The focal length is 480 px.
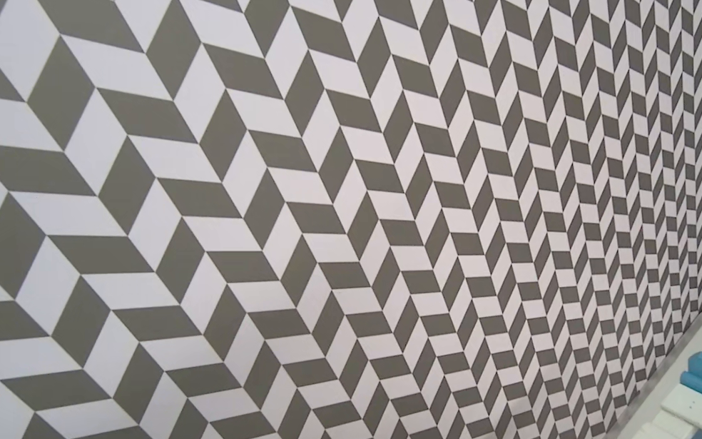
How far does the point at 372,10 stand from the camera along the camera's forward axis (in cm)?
29.6

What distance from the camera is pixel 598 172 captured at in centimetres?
43.5

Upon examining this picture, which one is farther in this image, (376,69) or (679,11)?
(679,11)

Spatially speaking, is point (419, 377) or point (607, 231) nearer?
point (419, 377)

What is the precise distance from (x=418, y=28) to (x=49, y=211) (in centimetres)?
21.6

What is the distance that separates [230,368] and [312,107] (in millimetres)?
147

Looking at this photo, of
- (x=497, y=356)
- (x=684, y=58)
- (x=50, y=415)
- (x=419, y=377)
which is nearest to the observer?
(x=50, y=415)

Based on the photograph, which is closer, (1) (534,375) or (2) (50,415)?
(2) (50,415)

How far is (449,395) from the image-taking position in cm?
37.7

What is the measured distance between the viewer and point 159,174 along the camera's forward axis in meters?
0.254

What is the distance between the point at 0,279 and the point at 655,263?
58.9 centimetres

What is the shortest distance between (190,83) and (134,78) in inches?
0.90

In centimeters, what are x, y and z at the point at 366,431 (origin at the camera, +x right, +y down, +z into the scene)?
(1.2, 14.7, 33.9)

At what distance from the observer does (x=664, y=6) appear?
44.7 cm

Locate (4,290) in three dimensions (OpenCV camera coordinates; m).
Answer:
(-0.142, 0.031, 0.233)

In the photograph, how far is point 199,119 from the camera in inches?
10.21

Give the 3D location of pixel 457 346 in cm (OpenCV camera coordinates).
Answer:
(8.9, 9.8, 37.4)

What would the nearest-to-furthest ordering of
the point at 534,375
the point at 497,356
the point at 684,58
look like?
the point at 497,356 → the point at 534,375 → the point at 684,58

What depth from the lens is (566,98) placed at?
1.298ft

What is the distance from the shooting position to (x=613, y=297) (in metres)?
0.484

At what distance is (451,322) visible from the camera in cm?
36.6

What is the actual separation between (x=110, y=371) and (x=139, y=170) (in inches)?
3.68

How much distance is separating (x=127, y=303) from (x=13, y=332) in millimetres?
43
